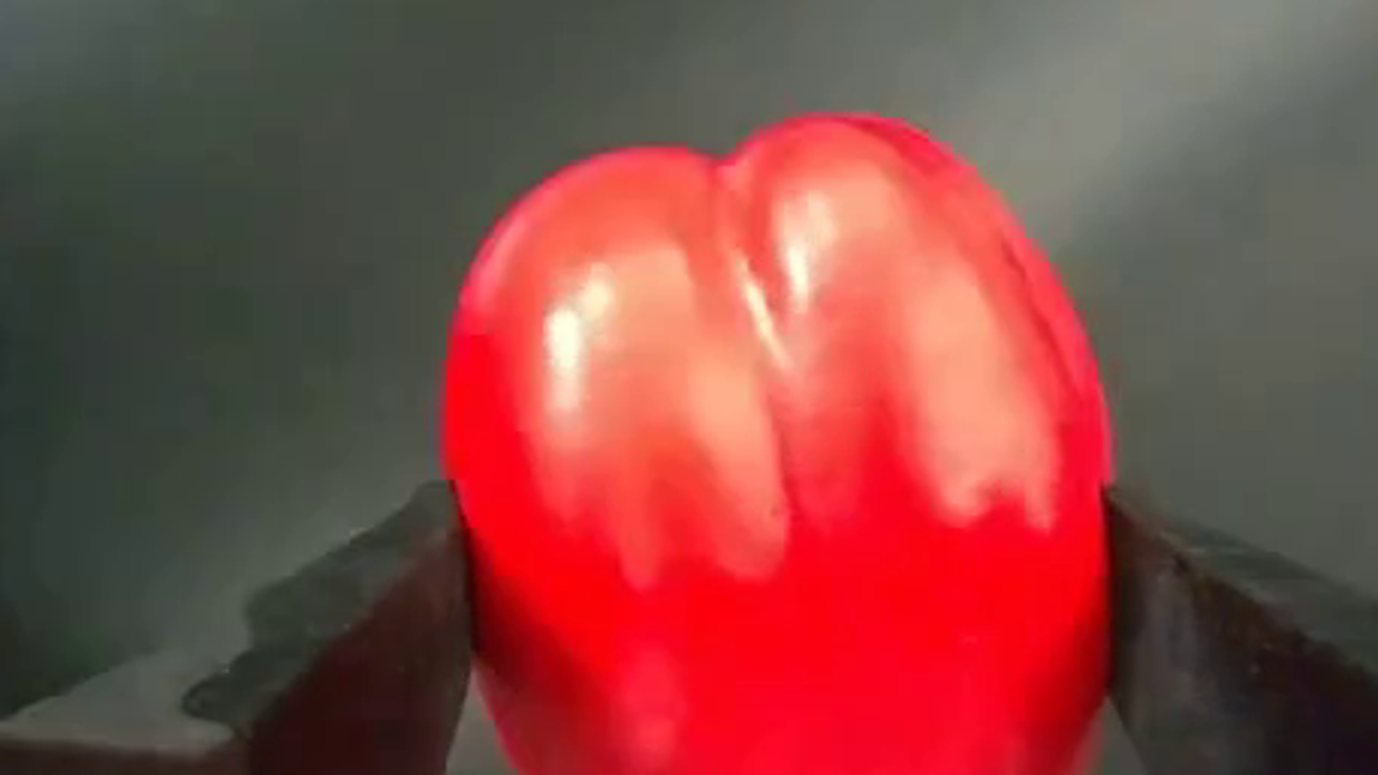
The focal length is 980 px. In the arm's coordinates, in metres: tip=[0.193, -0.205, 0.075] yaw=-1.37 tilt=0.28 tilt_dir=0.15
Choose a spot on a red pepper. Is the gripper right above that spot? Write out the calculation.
Red pepper: pixel (776, 499)
Where the gripper would land: (786, 526)
Error right in the picture ≈ -0.004 m
Error up in the picture ≈ 0.008 m
Picture right, in the arm's axes = (cos(yaw), sin(yaw)) = (cos(-1.37), sin(-1.37)) = (0.199, -0.980)
Picture up, in the arm's axes = (-sin(yaw), cos(yaw)) = (0.980, 0.199)
Move = error right * picture right + error up * picture up = -0.004 * (0.199, -0.980) + 0.008 * (0.980, 0.199) = (0.007, 0.006) m
New position = tip + move = (0.193, -0.205) + (0.007, 0.006) = (0.200, -0.199) m
Length of the move = sqrt(0.007^2 + 0.006^2) = 0.009 m
Lined up (within 0.02 m)? 0.009 < 0.02, so yes
